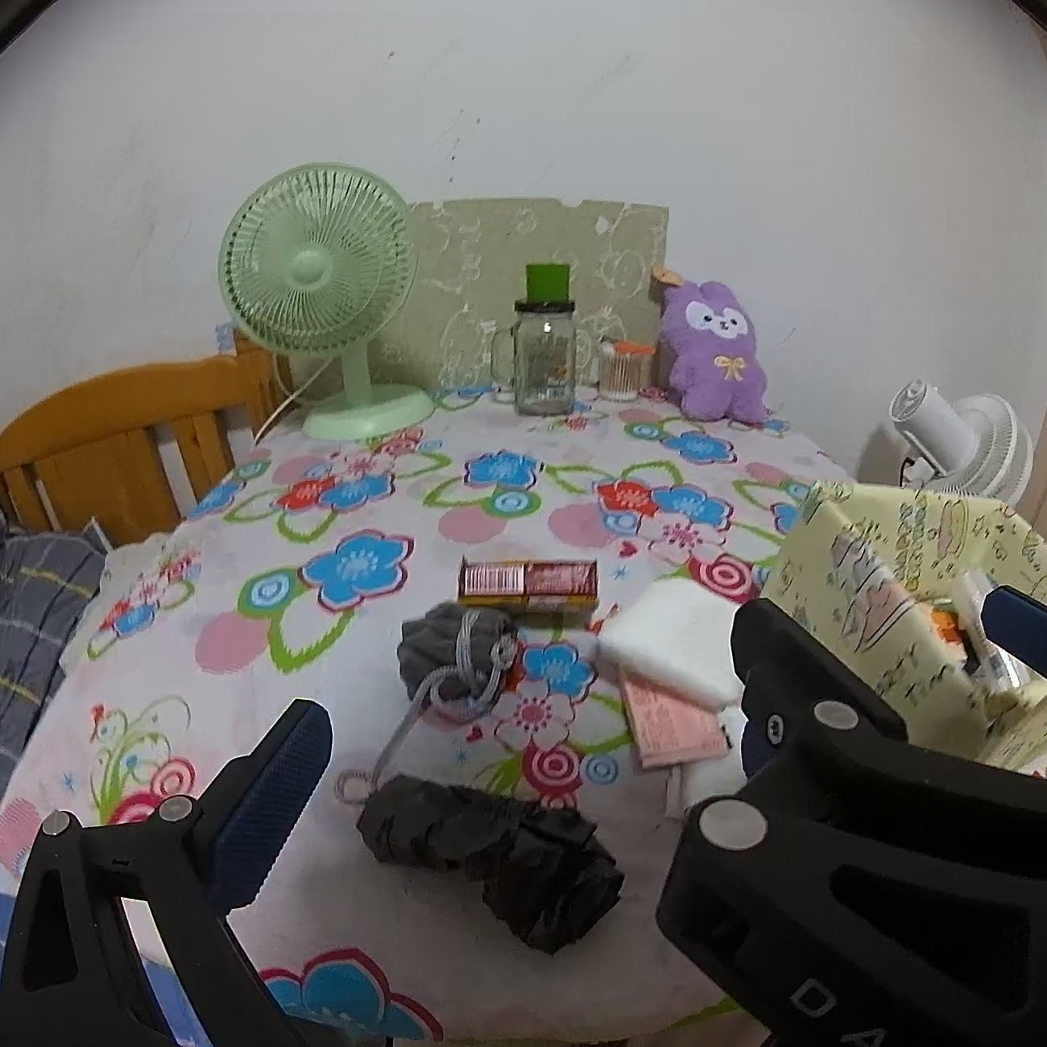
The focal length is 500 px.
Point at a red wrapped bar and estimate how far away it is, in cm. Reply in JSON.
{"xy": [528, 581], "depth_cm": 25.5}
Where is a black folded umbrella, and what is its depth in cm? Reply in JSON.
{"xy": [495, 845], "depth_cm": 15.1}
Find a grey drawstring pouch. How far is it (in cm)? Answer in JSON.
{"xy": [461, 657], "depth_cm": 23.1}
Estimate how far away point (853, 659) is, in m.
0.18
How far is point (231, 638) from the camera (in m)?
0.28
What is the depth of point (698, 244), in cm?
58.3
